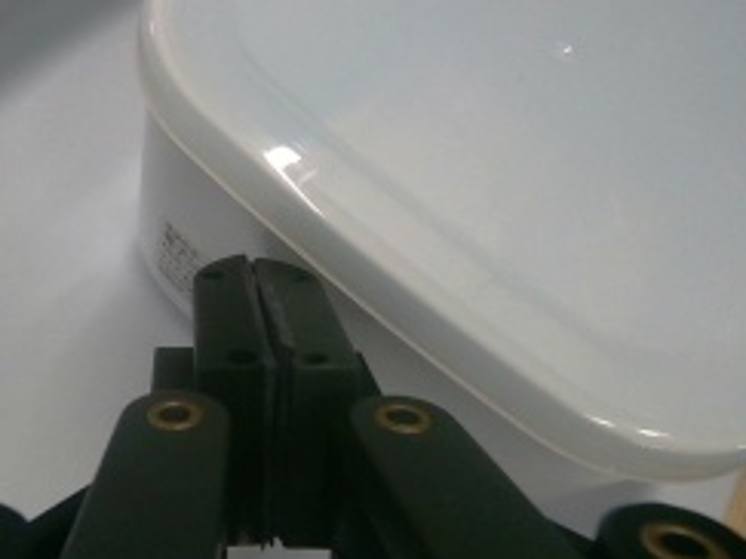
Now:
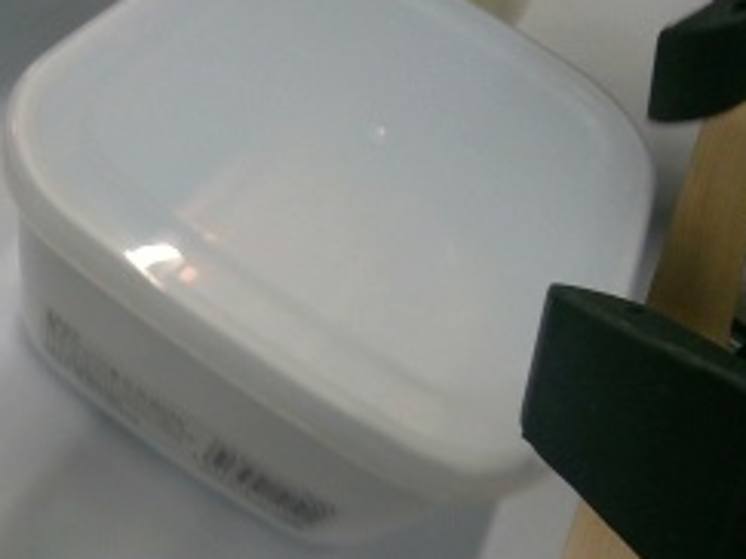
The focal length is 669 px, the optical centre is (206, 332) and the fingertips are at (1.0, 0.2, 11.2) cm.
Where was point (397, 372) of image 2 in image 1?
[564, 313]
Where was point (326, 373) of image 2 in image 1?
[482, 303]
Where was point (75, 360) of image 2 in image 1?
[188, 281]
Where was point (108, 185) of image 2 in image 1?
[244, 81]
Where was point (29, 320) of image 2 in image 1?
[144, 240]
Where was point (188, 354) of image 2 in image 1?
[315, 275]
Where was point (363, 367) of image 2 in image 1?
[525, 301]
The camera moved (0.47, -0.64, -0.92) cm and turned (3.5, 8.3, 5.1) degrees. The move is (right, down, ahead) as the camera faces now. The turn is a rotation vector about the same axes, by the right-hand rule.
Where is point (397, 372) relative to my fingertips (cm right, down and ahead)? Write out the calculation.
In image 1: (564, 313)
Lens distortion: small
With the camera's turn undone = (564, 313) rotated by (-3.5, -8.3, -5.1) degrees = (446, 328)
Shift in x = 446 - 397 = 49 px
Pixels from centre = 446 - 206 = 240 px
Depth = (focal length · move right - pixels from centre · move ahead) / shift = (669 · 0.47 - 240 · (-0.92)) / 49 = (314.43 - (-220.8)) / 49 = 535.23 / 49 = 10.9 cm
Right of the camera = (x - centre x) · depth / focal length = (397 - 206) · 10.9 / 669 = 3.1 cm
Down from the camera = (y - centre y) · depth / focal length = (372 - 332) · 10.9 / 669 = 0.7 cm
From the fingertips = (right, down, depth) - fingertips = (3.1, 0.7, 10.9) - (1.0, 0.2, 11.2) = (2.1, 0.5, -0.3) cm
Would closing now pinch that exact spot? maybe
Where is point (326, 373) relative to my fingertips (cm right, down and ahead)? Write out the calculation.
In image 1: (482, 303)
Lens distortion: small
With the camera's turn undone = (482, 303) rotated by (-3.5, -8.3, -5.1) degrees = (372, 325)
Shift in y = 325 - 373 = -48 px
Pixels from centre = 325 - 332 = -7 px
Depth = (focal length · move down - pixels from centre · move ahead) / shift = (669 · (-0.64) - (-7) · (-0.92)) / (-48) = (-428.16 - 6.44) / (-48) = -434.6 / (-48) = 9.1 cm
Right of the camera = (x - centre x) · depth / focal length = (326 - 206) · 9.1 / 669 = 1.6 cm
Down from the camera = (y - centre y) · depth / focal length = (373 - 332) · 9.1 / 669 = 0.6 cm
From the fingertips = (right, down, depth) - fingertips = (1.6, 0.6, 9.1) - (1.0, 0.2, 11.2) = (0.6, 0.4, -2.1) cm
Would closing now pinch that exact spot? yes
